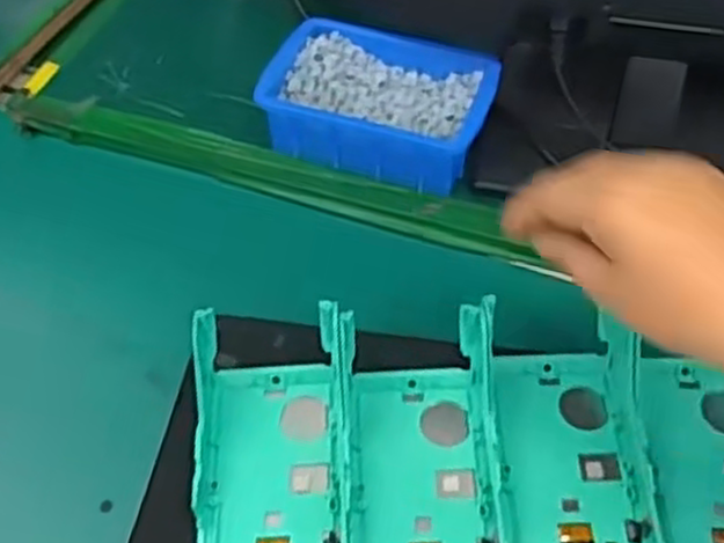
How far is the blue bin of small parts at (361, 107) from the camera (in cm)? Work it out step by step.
Opposite edges: (260, 74), (481, 130)
Real size: about 15.9 cm
Size in the image = sqrt((481 - 260)^2 + (130 - 74)^2) = 228 px
Focal length: about 860 px
Depth = focal length * real size / size in the image = 860 * 15.9 / 228 = 60.0 cm
